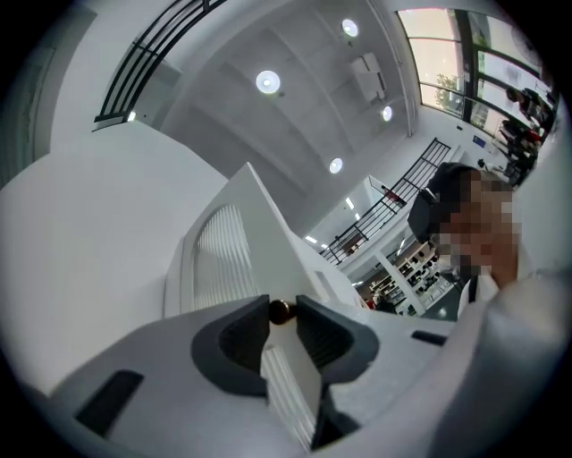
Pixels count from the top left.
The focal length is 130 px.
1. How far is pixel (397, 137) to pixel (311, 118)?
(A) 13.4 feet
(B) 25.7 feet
(A) 13.4 feet
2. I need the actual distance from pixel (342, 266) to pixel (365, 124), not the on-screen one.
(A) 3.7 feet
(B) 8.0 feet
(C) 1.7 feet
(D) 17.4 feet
(D) 17.4 feet
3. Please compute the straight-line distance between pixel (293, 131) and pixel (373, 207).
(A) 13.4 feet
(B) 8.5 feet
(A) 13.4 feet
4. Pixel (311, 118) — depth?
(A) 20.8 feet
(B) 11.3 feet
(B) 11.3 feet
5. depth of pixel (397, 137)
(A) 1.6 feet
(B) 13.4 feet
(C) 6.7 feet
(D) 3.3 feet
(B) 13.4 feet
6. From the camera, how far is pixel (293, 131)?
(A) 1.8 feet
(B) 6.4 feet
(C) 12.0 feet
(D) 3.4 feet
(C) 12.0 feet
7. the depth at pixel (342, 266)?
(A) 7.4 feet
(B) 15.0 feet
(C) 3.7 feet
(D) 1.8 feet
(B) 15.0 feet
